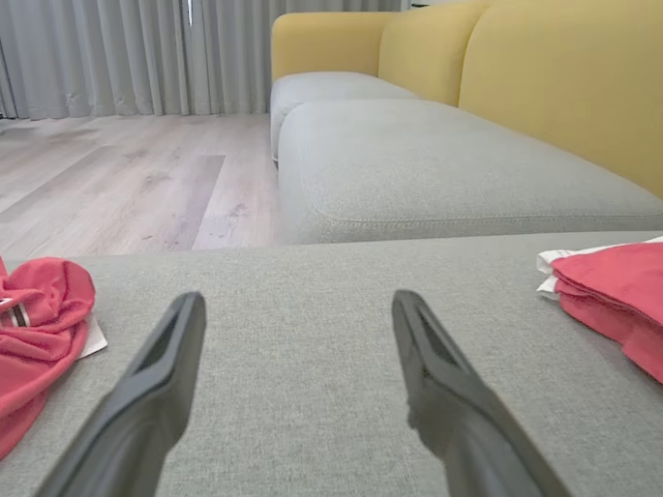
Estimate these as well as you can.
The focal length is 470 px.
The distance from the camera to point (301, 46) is 272 cm.
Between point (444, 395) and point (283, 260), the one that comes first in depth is point (444, 395).
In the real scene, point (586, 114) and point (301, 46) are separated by 205 cm, point to point.
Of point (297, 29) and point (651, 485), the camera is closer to point (651, 485).
